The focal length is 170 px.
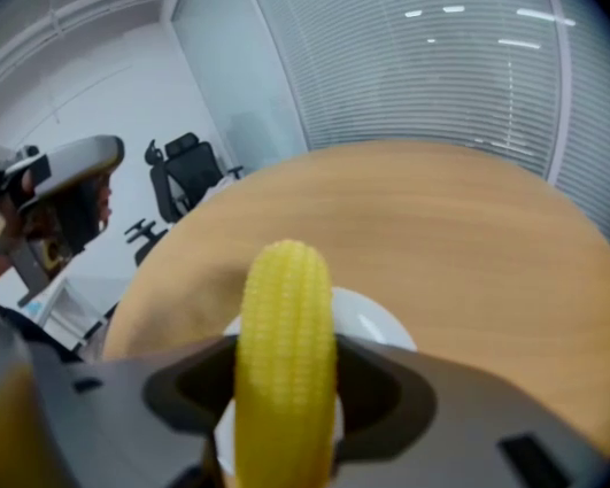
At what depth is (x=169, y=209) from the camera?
3.597 feet

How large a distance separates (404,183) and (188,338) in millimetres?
402

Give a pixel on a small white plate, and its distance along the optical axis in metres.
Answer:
(373, 322), 0.115 metres

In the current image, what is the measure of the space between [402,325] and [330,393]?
0.078m

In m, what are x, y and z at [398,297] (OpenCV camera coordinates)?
(0.080, 0.045, 0.136)

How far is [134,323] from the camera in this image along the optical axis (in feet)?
0.553

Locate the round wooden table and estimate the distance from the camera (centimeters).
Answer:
(431, 227), 19.1 centimeters

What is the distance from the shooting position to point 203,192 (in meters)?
1.529

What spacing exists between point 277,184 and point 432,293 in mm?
423

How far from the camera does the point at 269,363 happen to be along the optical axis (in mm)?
69

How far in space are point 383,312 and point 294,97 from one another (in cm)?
103.7

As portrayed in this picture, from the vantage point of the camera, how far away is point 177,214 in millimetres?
1171

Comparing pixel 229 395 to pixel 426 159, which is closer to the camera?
pixel 229 395

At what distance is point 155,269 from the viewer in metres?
0.274

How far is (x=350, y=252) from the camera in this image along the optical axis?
19.2cm

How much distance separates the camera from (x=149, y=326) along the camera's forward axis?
0.160 meters

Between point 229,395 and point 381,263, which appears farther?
point 381,263

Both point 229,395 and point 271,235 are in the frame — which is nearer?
point 229,395

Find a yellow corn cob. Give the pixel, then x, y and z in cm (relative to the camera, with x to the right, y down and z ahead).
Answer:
(282, 377), at (-0.9, 6.1, 6.6)

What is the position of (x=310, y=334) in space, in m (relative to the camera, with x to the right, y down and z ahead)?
(0.003, 0.044, 0.077)
